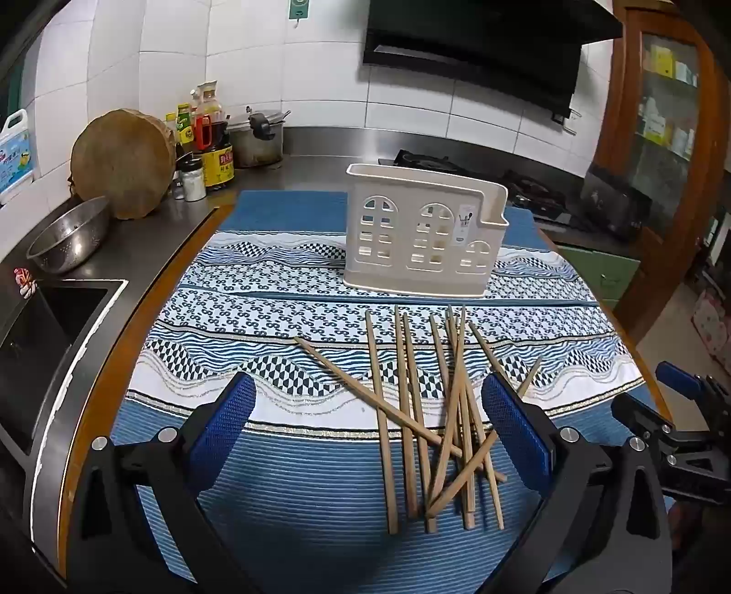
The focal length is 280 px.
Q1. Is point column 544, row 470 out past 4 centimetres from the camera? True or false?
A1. true

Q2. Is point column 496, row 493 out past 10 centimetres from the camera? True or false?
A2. true

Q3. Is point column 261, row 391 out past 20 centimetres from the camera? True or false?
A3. true

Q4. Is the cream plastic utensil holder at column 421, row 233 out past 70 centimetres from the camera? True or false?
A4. false

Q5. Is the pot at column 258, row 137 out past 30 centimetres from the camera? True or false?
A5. true

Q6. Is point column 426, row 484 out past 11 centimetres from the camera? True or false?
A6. true

